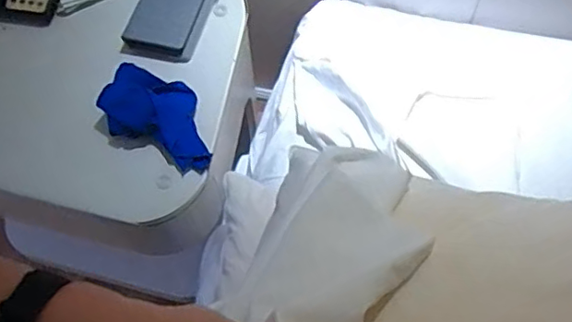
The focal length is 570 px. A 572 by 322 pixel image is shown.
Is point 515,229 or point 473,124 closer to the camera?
point 515,229

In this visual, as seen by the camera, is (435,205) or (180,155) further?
(180,155)

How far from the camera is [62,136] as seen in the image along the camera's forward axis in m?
0.966

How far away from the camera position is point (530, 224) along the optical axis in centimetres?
53.4

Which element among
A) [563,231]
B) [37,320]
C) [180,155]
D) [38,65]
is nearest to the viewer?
[37,320]

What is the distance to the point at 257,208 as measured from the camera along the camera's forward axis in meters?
0.819

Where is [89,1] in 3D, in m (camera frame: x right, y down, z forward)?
(-0.381, -0.310, 1.074)

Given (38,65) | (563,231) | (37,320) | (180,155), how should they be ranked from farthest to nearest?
(38,65) > (180,155) > (563,231) > (37,320)

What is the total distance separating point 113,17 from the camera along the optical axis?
3.465 feet

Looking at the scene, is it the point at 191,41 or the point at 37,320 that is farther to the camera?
the point at 191,41

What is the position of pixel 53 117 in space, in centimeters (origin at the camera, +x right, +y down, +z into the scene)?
(-40.8, -7.7, 98.7)

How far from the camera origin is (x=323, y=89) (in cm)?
103.9

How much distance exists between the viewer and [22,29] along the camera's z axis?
3.502 feet

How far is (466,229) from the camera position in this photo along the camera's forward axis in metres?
0.542

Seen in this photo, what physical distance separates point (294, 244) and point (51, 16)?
0.797 meters

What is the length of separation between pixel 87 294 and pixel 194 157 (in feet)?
1.842

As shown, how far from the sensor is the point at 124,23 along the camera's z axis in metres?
1.039

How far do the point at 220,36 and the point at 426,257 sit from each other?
66.0 cm

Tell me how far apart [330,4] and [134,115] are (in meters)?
0.463

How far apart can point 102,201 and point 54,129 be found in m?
0.167

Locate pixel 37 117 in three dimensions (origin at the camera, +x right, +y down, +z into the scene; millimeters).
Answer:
(-440, -78, 997)

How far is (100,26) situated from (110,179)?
31.6 cm

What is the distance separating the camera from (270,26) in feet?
4.508
